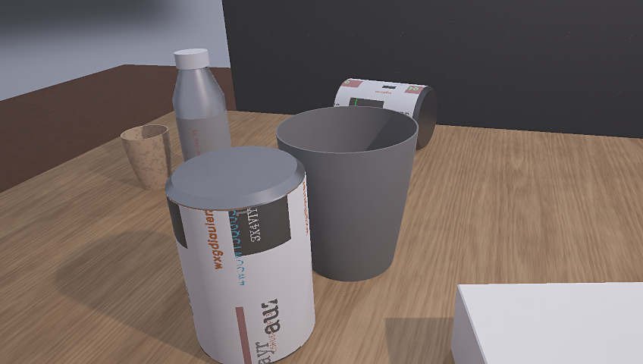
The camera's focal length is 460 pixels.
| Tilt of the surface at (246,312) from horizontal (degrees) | 90 |
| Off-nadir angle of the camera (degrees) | 64 |
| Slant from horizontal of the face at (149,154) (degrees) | 84 |
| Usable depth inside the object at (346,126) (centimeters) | 10 |
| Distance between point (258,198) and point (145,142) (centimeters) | 28 |
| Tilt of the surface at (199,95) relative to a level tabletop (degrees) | 68 |
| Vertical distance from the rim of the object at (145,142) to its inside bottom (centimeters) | 6 |
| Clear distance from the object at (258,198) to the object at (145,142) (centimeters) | 20 |
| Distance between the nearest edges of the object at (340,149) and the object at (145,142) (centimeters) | 18 |
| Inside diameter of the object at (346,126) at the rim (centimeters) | 9 |
